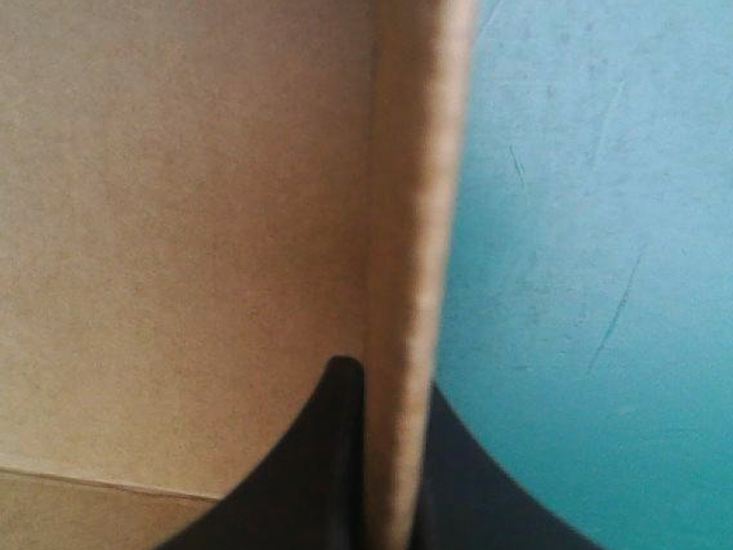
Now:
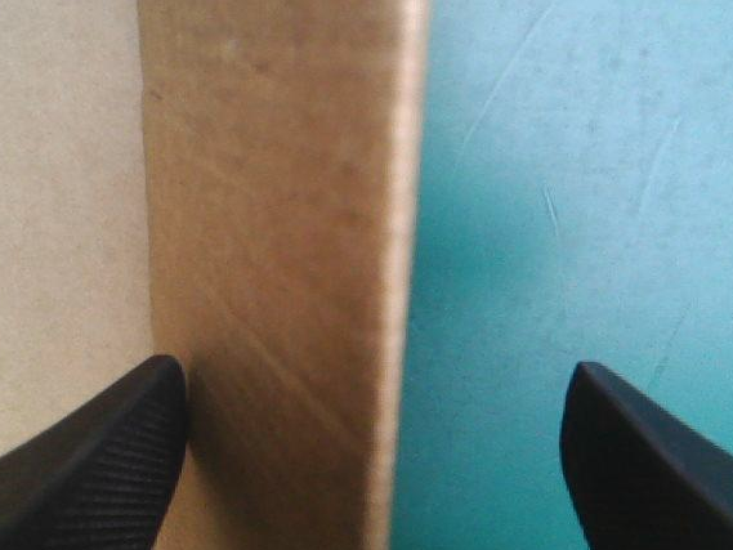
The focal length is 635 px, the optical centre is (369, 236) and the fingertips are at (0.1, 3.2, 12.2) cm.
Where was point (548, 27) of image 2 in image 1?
[506, 10]
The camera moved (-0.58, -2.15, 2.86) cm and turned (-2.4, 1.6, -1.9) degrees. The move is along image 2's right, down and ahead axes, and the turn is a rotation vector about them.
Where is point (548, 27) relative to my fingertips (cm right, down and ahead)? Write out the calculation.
Match in image 1: (506, 10)
Lens distortion: small
Without the rotation = (506, 10) rotated by (2.4, -1.6, 1.9) degrees = (497, -15)
Shift in x = 497 - 548 = -51 px
Pixels from centre = 497 - 369 = 128 px
Depth = (focal length × move right - pixels from centre × move ahead) / shift = (635 × (-0.58) - 128 × 2.86) / (-51) = (-368.3 - 366.08) / (-51) = -734.38 / (-51) = 14.4 cm
Right of the camera = (x - centre x) × depth / focal length = (548 - 369) × 14.4 / 635 = 4.1 cm
Down from the camera = (y - centre y) × depth / focal length = (27 - 236) × 14.4 / 635 = -4.7 cm
From the fingertips = (right, down, depth) - fingertips = (4.1, -4.7, 14.4) - (0.1, 3.2, 12.2) = (4.0, -7.9, 2.2) cm
Would the fingertips close on that exact spot? no
